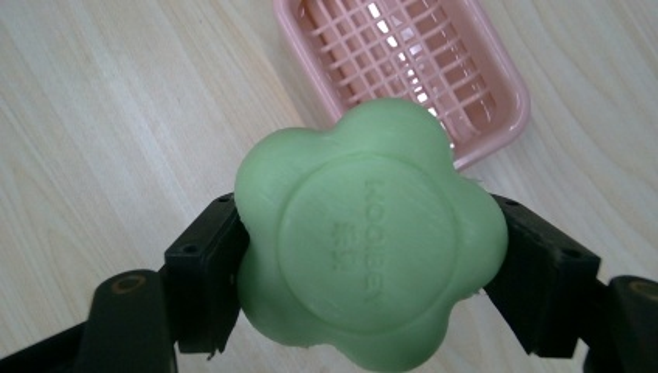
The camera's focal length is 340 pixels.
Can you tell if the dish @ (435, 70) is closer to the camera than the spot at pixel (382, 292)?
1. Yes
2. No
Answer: 2
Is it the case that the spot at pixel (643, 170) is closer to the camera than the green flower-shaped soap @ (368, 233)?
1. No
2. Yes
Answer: 1
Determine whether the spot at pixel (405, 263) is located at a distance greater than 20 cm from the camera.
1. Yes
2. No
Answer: 2
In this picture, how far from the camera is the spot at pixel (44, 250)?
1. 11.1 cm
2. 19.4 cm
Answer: 2
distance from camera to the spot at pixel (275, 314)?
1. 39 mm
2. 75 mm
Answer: 2
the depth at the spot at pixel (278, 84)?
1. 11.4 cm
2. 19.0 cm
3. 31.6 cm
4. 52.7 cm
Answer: 2
